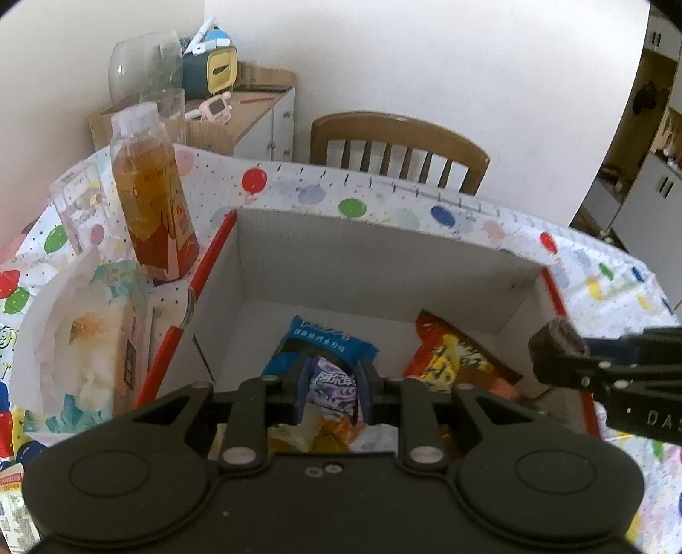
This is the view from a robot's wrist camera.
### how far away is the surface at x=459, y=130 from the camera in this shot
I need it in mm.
about 956 mm

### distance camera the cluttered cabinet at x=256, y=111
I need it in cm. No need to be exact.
about 63 cm

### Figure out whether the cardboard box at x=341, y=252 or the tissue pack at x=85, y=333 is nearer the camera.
the tissue pack

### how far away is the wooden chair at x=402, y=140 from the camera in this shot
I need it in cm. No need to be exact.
about 70 cm

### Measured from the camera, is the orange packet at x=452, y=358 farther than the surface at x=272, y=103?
no

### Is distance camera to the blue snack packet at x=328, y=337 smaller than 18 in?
yes

